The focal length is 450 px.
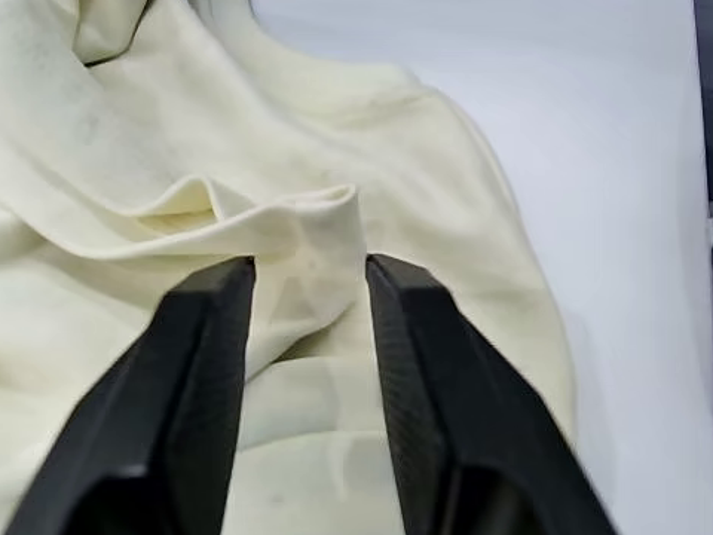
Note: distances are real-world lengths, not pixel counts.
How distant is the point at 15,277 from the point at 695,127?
22.6 centimetres

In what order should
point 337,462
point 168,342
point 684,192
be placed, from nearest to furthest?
point 168,342, point 337,462, point 684,192

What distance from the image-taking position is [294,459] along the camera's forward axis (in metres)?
0.097

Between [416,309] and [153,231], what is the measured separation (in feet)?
0.292

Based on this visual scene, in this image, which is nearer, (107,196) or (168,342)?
(168,342)

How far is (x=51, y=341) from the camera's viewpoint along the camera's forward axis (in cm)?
11.7

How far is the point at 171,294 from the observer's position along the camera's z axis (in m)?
0.071

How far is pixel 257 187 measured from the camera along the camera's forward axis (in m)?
0.140

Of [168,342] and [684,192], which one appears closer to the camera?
[168,342]

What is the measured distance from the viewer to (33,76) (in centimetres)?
13.5

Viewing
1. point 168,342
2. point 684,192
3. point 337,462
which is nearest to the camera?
point 168,342

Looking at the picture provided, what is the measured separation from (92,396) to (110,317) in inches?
2.79

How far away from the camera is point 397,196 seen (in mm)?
134

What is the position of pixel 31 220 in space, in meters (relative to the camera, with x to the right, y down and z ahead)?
(-0.092, -0.013, 0.125)

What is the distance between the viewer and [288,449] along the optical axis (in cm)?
9.9

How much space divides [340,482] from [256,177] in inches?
3.66

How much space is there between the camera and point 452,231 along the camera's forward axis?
0.128m

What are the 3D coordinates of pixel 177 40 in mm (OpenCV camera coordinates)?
(-70, -88, 172)

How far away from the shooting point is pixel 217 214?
0.382ft

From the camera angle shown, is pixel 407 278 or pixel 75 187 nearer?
pixel 407 278

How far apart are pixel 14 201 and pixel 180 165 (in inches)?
1.87

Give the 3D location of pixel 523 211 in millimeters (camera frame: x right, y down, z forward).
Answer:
(53, -18, 143)

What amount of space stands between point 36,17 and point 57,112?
0.115 feet
